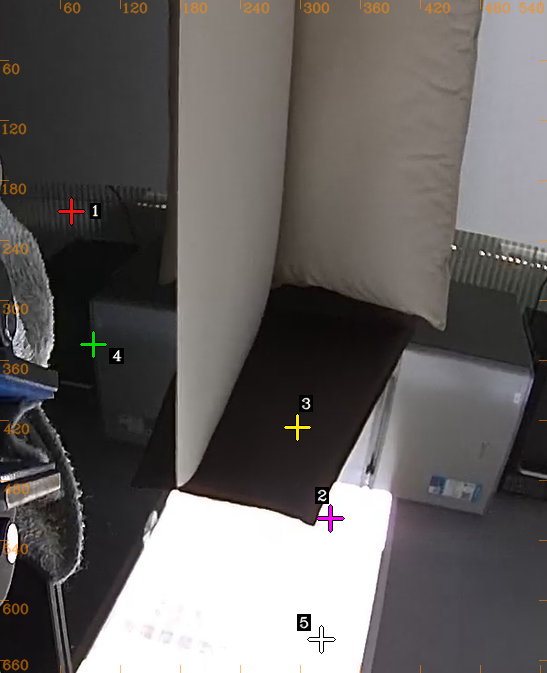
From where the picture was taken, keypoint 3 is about 4 ft away.
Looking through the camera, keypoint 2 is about 6 ft away.
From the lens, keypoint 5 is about 5 ft away.
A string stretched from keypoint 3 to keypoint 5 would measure 2 ft.
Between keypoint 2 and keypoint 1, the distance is 5 ft.
